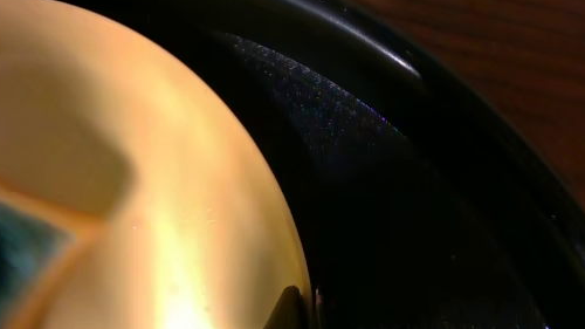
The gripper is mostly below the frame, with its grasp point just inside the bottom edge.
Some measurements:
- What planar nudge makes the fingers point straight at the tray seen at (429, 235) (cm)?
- right 4.0 cm and up 0.7 cm
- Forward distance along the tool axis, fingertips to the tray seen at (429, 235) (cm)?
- ~2.5 cm
